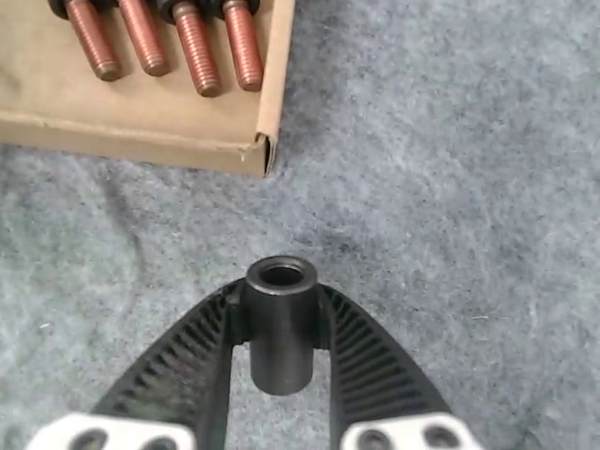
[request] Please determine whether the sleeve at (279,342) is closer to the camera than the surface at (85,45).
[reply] Yes
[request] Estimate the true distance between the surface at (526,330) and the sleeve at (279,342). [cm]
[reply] 9.3 cm
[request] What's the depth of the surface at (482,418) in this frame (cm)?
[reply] 14.6 cm
